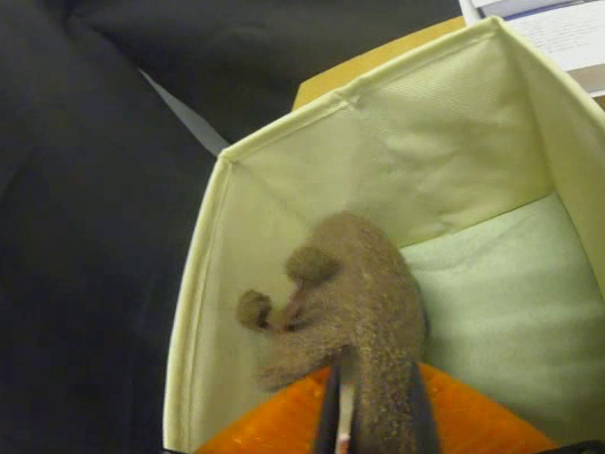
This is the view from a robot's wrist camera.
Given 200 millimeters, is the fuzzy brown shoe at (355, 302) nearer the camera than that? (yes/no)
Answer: yes
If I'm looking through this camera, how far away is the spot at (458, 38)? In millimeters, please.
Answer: I'd say 143 millimeters.
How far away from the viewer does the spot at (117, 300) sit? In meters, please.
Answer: I'd estimate 0.634 meters.
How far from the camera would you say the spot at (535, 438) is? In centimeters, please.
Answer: About 6.8 centimeters from the camera.
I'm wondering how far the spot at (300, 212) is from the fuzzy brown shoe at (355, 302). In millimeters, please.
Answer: Somewhere around 114 millimeters.
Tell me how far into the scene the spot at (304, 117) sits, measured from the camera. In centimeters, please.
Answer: Roughly 19.6 centimeters from the viewpoint.
